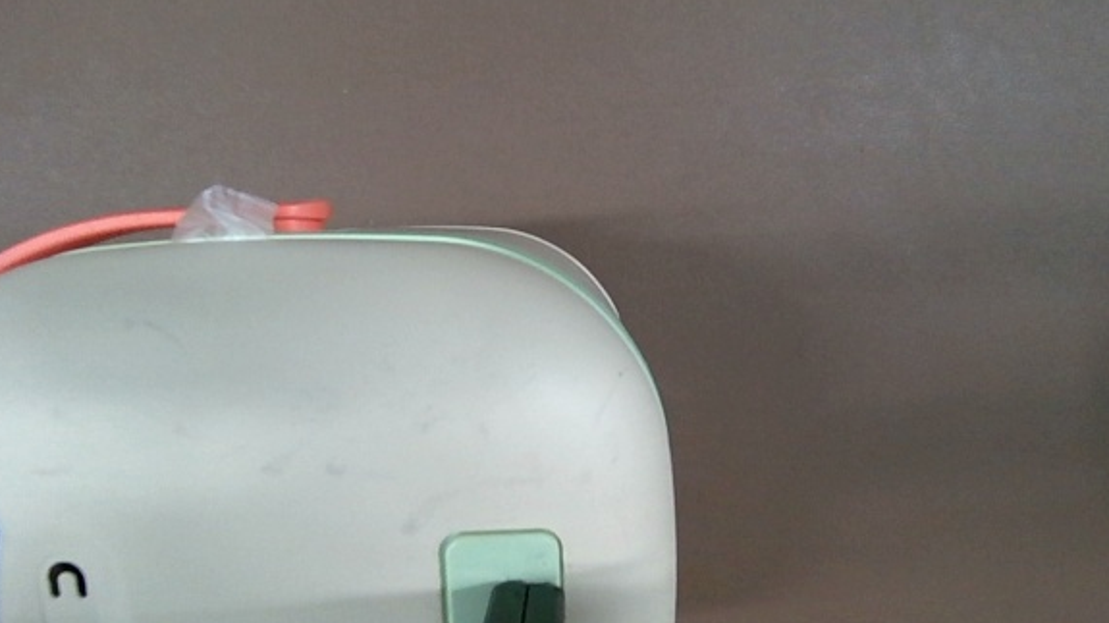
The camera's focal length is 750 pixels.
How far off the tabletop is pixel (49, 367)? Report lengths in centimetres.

~18.3 cm

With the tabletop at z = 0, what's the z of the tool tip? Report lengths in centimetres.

~18.8 cm

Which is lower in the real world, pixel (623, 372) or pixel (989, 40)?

pixel (989, 40)

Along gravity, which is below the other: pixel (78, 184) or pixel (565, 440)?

pixel (78, 184)

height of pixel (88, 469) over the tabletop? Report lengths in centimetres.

~18.5 cm

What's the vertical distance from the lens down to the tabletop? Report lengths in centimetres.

~32.9 cm

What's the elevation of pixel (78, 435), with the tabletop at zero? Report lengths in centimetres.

~18.5 cm

